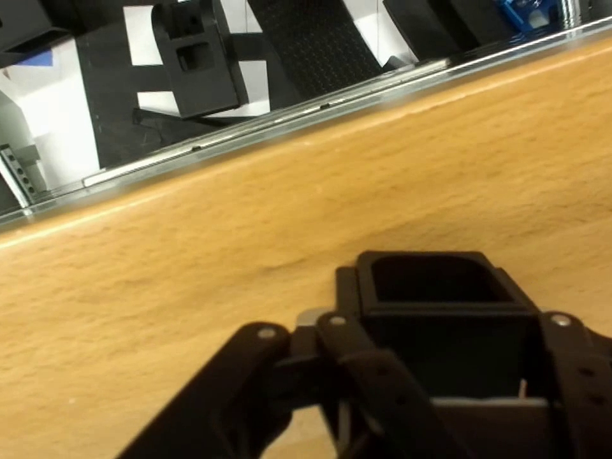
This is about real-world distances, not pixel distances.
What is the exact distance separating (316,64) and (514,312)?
28.5 cm

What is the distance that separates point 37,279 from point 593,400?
175 mm

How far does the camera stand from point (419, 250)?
0.536 ft

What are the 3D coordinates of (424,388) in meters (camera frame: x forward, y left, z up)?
(0.131, -0.034, -0.045)

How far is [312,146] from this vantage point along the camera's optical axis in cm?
15.4

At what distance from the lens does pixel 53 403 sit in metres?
0.19

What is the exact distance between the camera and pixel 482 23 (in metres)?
0.34

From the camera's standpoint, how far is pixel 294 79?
0.37 m

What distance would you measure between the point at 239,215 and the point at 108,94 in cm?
28.1

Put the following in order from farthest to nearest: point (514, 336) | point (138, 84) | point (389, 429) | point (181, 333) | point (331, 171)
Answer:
1. point (138, 84)
2. point (181, 333)
3. point (331, 171)
4. point (514, 336)
5. point (389, 429)

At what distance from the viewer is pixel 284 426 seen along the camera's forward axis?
0.397 ft

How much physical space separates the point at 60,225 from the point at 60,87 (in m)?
0.27

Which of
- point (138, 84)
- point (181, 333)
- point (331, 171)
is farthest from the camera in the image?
point (138, 84)

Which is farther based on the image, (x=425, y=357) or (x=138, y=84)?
(x=138, y=84)

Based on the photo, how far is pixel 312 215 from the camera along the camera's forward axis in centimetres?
16.1

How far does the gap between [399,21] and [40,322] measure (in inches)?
12.04

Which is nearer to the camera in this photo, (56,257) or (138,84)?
(56,257)

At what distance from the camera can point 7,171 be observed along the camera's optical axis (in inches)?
14.76

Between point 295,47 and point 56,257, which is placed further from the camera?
point 295,47

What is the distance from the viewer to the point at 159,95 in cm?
38.4

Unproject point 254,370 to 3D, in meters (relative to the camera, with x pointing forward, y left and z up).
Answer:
(0.104, 0.011, -0.031)

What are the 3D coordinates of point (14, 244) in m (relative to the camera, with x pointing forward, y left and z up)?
(0.171, 0.102, -0.005)

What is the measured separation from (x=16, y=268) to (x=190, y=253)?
0.205 feet
